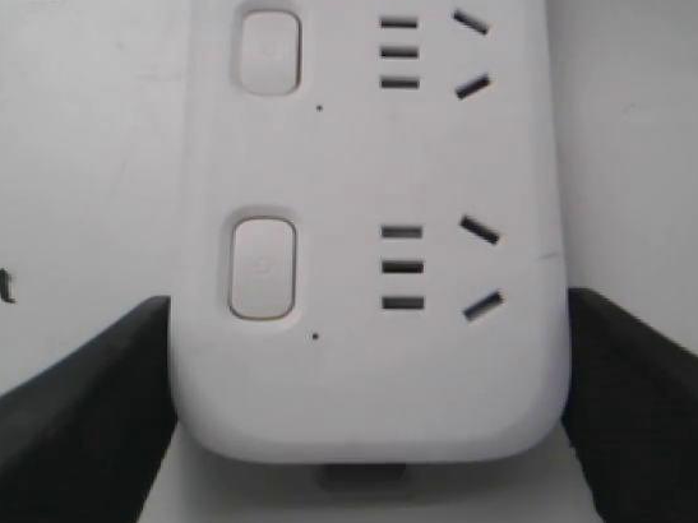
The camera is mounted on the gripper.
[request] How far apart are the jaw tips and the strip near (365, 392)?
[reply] About 0.7 inches.
